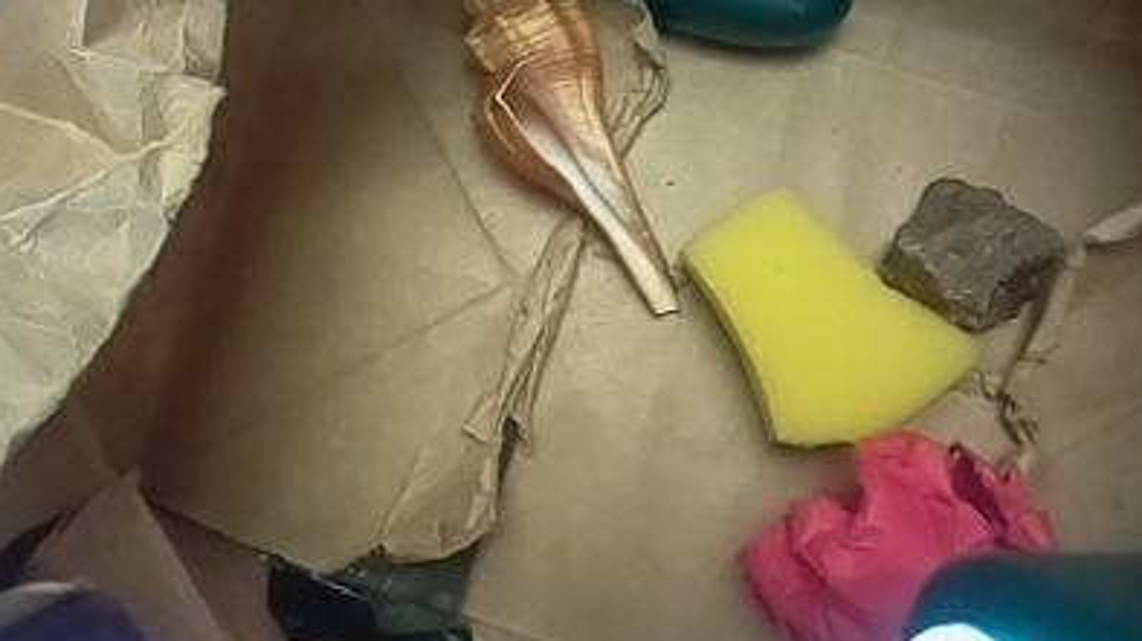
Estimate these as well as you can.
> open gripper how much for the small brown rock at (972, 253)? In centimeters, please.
3.2 cm.
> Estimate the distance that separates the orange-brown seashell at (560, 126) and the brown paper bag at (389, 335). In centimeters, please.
6.3 cm.
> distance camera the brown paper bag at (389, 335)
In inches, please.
8.9 in.
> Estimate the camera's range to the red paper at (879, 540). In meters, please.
0.169 m.
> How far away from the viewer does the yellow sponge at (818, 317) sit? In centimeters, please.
18.9 cm.
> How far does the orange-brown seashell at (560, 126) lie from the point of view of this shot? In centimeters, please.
20.6 cm.
